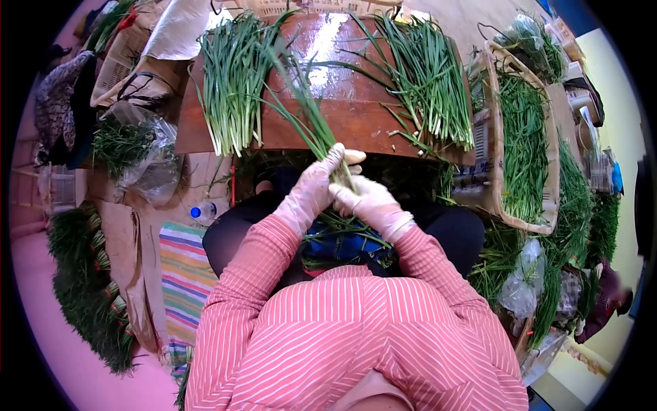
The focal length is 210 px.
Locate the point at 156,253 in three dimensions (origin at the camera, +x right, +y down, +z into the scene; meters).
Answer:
(-0.899, 0.232, 0.787)

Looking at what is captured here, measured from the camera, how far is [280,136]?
1.386 feet

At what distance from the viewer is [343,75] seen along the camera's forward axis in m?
0.410

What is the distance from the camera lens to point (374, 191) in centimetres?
32.4

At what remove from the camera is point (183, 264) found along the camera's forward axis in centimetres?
83.0

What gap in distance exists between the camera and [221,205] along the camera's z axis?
0.779 meters

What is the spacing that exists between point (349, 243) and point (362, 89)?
1.473ft

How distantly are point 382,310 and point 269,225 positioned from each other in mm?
199

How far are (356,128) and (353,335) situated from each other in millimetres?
385

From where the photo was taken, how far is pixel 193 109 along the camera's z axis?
0.396m

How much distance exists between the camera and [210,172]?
763 mm

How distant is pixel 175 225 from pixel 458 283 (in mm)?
1027

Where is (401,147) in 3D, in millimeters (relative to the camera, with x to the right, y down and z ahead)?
(153, -133, 430)

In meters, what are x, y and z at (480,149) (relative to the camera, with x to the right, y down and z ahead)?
(0.490, -0.192, 0.541)

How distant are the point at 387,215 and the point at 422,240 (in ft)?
0.215

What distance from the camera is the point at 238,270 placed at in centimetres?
27.4

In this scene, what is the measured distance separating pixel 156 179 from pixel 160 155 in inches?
4.90

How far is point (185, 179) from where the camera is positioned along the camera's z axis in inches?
30.24
